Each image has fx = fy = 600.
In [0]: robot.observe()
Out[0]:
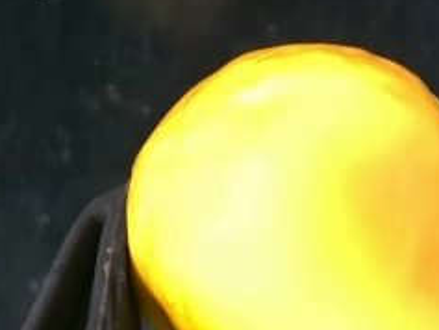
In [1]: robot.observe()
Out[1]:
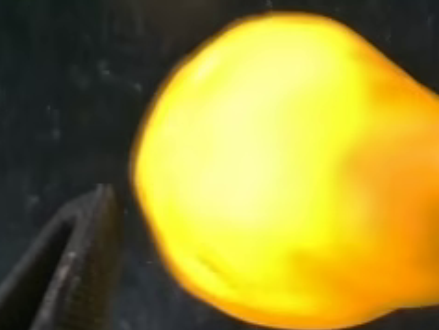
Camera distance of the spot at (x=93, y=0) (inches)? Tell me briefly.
Approximately 6.3 in.
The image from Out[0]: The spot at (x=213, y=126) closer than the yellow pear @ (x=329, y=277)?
no
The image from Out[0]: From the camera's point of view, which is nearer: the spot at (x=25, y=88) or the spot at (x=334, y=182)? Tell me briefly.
Closer: the spot at (x=334, y=182)
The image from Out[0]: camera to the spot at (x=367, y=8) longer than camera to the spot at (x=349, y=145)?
yes
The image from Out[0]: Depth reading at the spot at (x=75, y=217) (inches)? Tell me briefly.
Somewhere near 6.4 in.
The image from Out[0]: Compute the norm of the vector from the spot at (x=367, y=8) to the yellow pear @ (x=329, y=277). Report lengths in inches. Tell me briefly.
Approximately 4.5 in.
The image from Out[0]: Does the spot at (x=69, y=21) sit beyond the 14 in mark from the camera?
no
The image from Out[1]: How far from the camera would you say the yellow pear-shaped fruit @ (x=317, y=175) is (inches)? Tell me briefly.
Roughly 3.3 in from the viewpoint.
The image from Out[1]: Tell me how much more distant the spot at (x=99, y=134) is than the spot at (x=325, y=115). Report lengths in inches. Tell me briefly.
2.8 in.
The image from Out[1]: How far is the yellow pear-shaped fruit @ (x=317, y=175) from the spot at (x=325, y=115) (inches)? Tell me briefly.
They're about 0.4 in apart.
